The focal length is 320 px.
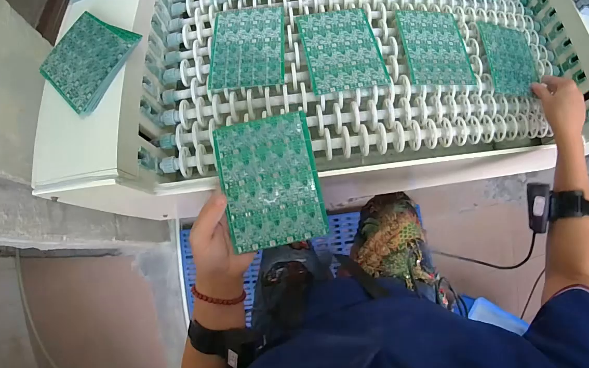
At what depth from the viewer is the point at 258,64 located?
41.6 cm

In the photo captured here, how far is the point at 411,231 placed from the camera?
661 mm

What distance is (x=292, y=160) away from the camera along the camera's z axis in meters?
0.34

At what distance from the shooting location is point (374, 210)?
0.79 meters

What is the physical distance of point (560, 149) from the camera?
327 mm

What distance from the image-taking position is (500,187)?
4.191 ft

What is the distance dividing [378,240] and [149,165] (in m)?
0.48

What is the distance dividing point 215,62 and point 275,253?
45.7 cm

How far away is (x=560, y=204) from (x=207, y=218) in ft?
1.47

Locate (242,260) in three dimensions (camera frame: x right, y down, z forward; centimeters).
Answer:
(-6.0, 8.8, 35.7)

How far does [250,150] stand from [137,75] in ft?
0.61

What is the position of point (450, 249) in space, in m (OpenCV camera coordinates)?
(0.674, 0.291, 1.263)

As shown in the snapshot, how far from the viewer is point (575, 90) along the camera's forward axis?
0.31m

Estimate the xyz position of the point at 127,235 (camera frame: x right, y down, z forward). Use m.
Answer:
(-0.579, 0.179, 0.991)

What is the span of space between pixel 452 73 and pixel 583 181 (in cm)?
24.8

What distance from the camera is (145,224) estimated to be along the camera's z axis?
1.12 meters

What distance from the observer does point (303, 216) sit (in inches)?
13.30

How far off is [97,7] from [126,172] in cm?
27.9
